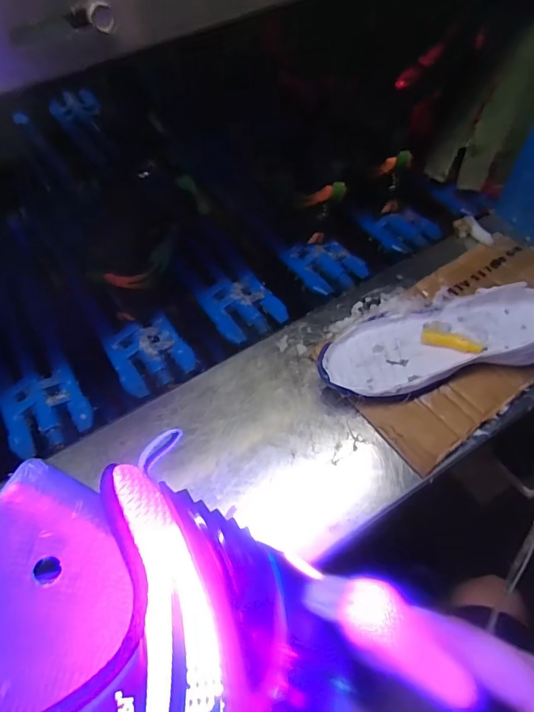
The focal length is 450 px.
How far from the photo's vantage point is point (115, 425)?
1.585 feet

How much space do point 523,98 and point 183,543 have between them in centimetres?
68.3

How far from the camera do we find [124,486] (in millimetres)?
139

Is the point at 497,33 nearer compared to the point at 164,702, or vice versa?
the point at 164,702

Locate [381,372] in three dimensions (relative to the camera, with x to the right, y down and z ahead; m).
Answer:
(0.123, 0.020, 0.483)

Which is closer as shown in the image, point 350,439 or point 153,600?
point 153,600

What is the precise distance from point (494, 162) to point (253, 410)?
0.509 metres

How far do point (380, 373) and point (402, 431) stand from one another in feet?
0.216

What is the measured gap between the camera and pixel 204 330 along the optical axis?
24.36 inches

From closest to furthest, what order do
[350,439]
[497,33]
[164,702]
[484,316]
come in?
[164,702] → [350,439] → [484,316] → [497,33]

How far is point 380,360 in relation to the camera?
49.3cm

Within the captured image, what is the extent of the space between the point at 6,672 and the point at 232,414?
1.201 feet

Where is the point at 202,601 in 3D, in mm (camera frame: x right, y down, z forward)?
(-19, 72, 128)

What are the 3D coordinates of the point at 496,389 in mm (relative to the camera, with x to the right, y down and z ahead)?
(244, 38, 479)

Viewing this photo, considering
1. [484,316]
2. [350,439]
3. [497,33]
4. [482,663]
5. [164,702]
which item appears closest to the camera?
[164,702]

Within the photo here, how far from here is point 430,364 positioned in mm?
475

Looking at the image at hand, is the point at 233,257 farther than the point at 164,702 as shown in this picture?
Yes

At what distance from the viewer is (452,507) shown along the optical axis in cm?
100.7

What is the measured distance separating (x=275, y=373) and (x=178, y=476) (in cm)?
15.4

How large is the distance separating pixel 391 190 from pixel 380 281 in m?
0.169

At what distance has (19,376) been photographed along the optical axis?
0.572 m

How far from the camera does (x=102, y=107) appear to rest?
36.37 inches

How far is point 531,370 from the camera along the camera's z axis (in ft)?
1.608
